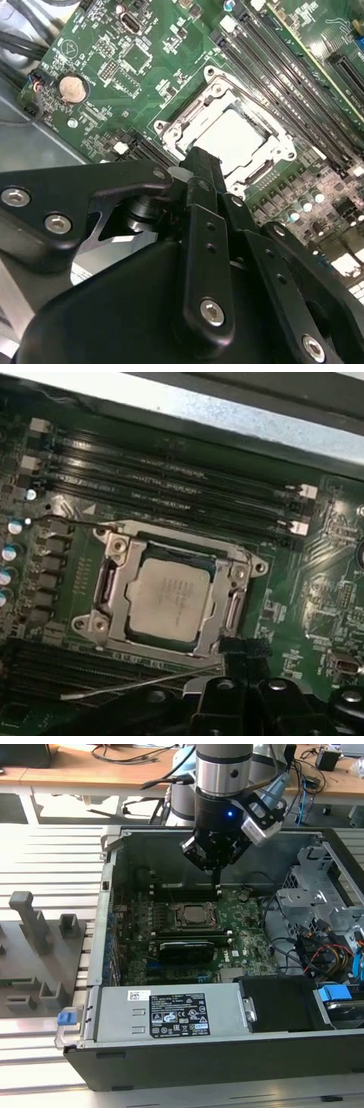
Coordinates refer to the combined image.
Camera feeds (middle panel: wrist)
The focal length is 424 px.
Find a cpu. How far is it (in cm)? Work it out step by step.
Pixel: (174, 594)
Edges: (127, 590), (204, 608)
Size in pixels = sqrt((204 - 127)^2 + (608 - 590)^2) = 79 px
Actual size: about 4.5 cm
Distance = focal length * actual size / size in pixels = 424 * 4.5 / 79 = 24.2 cm
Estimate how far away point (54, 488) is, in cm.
23.9
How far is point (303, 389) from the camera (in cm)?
9.5
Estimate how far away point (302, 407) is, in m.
0.10
